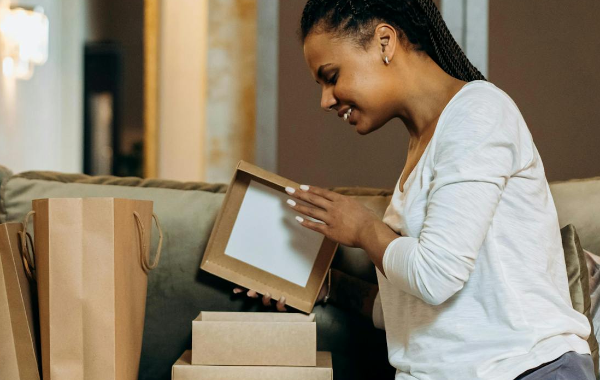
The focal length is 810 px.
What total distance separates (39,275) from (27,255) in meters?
0.10

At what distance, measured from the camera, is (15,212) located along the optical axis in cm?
187

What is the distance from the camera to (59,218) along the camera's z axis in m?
1.46

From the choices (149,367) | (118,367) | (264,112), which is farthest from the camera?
(264,112)

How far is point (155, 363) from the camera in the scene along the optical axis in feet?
5.98

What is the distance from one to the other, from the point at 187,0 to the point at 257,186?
2.14m

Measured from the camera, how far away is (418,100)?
1.47 m

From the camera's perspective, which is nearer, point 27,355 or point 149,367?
point 27,355

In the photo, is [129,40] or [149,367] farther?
[129,40]

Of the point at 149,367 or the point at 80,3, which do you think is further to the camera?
the point at 80,3

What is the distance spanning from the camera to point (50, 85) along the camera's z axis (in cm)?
365

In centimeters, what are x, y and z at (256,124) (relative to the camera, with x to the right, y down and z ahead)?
(-19, -28, 353)

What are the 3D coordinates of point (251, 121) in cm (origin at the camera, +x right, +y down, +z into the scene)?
(-21, -30, 363)

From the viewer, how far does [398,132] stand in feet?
11.4

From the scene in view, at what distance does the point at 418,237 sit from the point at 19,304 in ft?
2.49

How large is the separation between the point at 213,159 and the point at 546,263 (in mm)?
2471

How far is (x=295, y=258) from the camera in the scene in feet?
5.71

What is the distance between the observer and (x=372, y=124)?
150 centimetres

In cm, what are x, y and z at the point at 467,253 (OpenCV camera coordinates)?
(25, 9, 120)

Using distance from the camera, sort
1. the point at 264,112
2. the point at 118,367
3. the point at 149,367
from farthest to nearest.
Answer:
the point at 264,112 → the point at 149,367 → the point at 118,367

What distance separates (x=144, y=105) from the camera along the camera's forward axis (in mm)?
3616

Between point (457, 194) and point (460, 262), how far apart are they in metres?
0.10

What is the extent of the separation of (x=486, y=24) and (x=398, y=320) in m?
2.37
